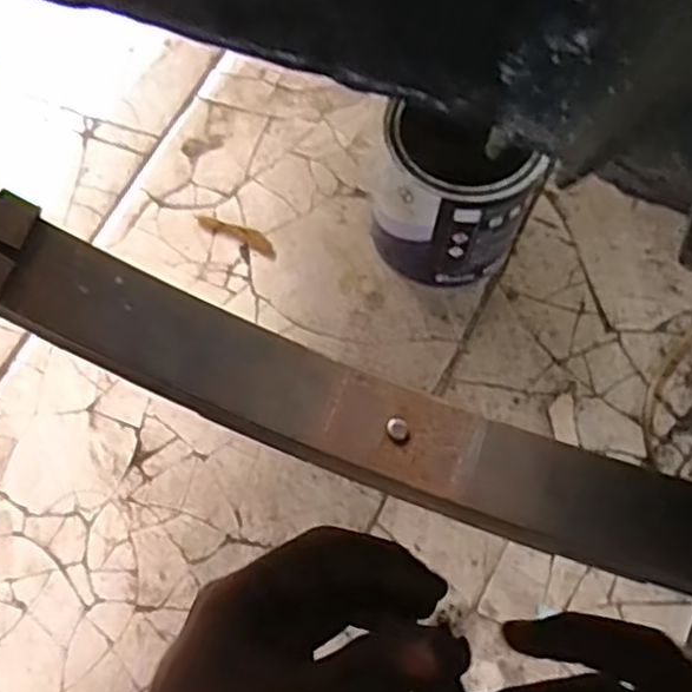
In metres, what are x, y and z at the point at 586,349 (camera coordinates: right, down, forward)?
(0.237, 0.006, 0.774)

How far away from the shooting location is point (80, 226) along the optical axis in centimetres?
80.7

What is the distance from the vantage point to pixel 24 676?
24.97 inches

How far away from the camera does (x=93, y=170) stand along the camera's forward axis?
2.751 feet

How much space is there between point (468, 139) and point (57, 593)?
1.920ft

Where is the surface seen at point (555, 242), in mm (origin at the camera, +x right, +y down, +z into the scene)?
(216, -104, 821)

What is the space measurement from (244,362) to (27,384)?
1.185 feet

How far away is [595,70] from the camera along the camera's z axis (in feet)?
0.60

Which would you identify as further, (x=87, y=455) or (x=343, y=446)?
(x=87, y=455)

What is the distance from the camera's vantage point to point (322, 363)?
0.50m

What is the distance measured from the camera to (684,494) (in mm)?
459

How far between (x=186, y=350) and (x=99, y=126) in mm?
474

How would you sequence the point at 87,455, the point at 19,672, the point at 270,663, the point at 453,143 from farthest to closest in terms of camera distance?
the point at 453,143 → the point at 87,455 → the point at 19,672 → the point at 270,663

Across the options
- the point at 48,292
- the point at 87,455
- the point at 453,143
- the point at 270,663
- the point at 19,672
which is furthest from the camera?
the point at 453,143

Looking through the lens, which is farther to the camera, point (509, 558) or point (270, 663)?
point (509, 558)

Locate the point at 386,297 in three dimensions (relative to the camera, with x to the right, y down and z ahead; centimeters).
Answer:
(4.0, -4.7, 79.3)

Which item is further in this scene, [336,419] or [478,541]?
[478,541]

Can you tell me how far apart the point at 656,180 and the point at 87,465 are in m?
0.63

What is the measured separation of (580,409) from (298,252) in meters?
0.32

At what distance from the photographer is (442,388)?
76.0 cm

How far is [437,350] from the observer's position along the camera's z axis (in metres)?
0.77

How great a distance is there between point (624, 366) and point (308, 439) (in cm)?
41.6

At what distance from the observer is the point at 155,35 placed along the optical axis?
0.91 metres
